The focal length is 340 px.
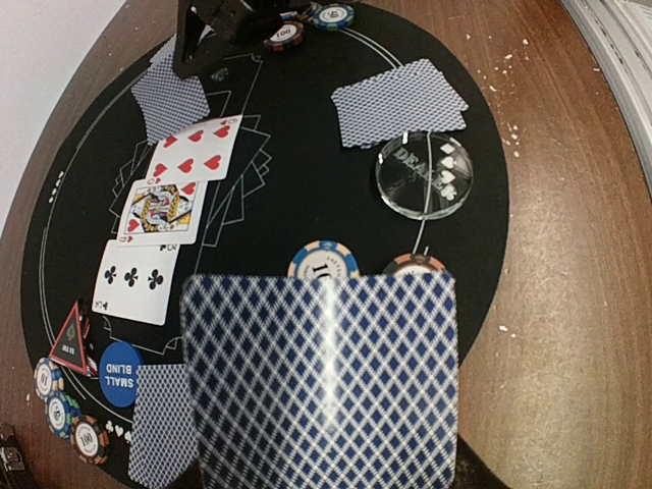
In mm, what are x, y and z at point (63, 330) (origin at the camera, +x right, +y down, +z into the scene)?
(-227, 63, 221)

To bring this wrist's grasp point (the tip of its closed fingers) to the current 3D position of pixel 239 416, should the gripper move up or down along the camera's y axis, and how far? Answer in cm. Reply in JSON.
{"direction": "up", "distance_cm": 2.2}

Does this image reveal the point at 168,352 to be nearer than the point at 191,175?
Yes

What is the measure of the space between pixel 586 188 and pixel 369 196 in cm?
14.7

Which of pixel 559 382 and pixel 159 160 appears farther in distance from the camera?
pixel 159 160

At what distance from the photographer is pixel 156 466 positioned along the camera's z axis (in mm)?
177

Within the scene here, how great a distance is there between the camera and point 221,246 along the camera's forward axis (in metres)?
0.221

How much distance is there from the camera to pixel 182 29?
18.9 cm

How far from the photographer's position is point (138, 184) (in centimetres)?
26.0

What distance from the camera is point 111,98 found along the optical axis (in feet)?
1.073

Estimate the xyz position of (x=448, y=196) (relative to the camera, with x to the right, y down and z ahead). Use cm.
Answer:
(6.7, -3.5, 19.4)

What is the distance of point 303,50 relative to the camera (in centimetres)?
27.0

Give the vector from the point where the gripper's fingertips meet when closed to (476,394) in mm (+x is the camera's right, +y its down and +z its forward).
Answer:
(74, 22, 69)

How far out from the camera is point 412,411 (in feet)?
0.209

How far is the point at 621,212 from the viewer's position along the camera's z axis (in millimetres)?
172

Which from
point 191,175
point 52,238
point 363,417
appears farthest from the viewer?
point 52,238

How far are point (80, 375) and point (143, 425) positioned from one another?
3.30 inches

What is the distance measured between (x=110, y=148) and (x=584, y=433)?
1.488ft

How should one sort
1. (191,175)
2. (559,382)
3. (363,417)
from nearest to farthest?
(363,417) < (559,382) < (191,175)

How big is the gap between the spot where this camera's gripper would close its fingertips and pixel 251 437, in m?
0.043

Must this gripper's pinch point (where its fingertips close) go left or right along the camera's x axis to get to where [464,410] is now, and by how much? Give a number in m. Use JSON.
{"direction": "right", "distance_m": 0.068}

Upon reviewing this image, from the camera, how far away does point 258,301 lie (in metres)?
0.062

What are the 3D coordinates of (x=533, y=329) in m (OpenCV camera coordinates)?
(0.110, 0.042, 0.166)

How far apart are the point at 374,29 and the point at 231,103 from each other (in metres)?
0.144

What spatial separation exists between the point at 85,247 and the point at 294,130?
8.47 inches

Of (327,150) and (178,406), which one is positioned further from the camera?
(327,150)

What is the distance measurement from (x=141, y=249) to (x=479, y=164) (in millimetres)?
250
